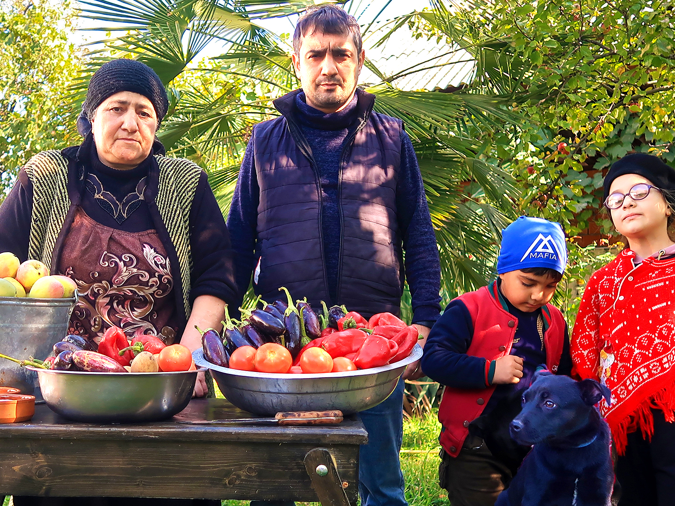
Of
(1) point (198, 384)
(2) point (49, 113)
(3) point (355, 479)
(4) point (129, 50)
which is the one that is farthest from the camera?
(2) point (49, 113)

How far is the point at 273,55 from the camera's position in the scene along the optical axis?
4698mm

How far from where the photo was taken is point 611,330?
2.37 meters

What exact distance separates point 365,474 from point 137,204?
3.85 feet

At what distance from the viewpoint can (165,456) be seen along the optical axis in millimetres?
1443

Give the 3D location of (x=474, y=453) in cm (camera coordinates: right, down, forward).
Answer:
(43, 63, 223)

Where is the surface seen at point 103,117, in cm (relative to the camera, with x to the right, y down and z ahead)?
(-70, -40, 208)

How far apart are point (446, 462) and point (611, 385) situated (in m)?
0.59

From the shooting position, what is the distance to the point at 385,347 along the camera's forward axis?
5.21ft

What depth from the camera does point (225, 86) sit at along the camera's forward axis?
635 centimetres

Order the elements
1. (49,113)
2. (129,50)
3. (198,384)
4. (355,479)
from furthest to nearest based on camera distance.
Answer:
1. (49,113)
2. (129,50)
3. (198,384)
4. (355,479)

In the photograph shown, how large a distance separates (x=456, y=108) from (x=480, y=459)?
241cm

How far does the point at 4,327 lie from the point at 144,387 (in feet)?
1.60

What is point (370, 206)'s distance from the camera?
7.90ft

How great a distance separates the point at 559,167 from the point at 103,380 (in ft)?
9.18

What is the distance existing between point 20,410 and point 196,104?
3.36m

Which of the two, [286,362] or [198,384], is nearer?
[286,362]

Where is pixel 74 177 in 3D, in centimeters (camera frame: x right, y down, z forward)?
(-82, -24, 216)

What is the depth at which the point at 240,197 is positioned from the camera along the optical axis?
8.36 ft

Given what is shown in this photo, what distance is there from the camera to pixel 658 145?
4.40 m

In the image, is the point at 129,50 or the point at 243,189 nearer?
the point at 243,189

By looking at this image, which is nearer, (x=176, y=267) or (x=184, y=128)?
(x=176, y=267)

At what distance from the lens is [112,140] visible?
2084 millimetres
